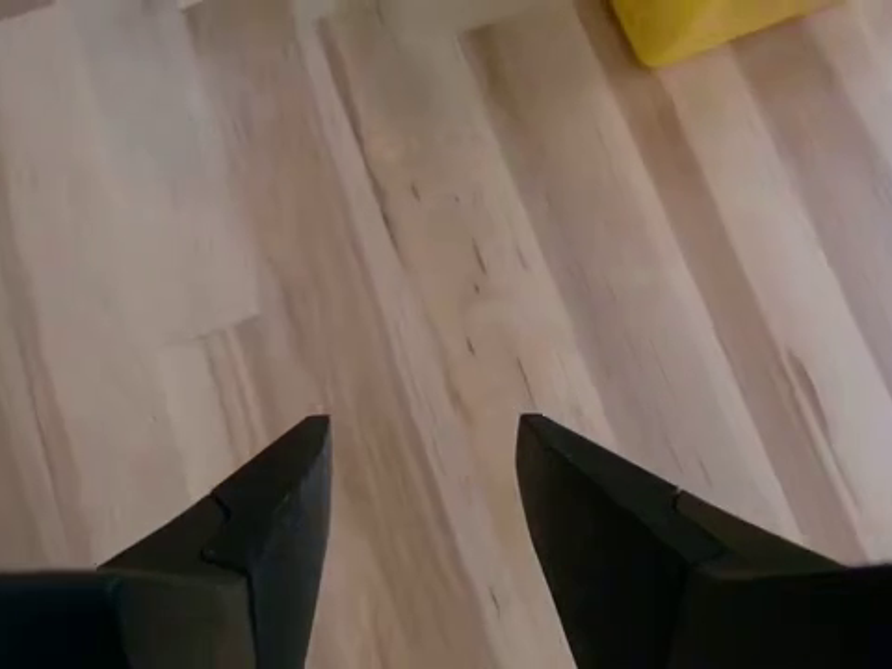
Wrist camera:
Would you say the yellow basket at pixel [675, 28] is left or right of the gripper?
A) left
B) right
B) right

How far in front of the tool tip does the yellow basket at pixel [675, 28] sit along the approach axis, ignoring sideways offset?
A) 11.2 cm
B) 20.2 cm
A) 11.2 cm

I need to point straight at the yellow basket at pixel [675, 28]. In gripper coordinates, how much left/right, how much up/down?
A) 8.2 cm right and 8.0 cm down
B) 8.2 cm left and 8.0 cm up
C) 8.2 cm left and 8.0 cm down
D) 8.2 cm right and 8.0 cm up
D) 8.2 cm right and 8.0 cm up

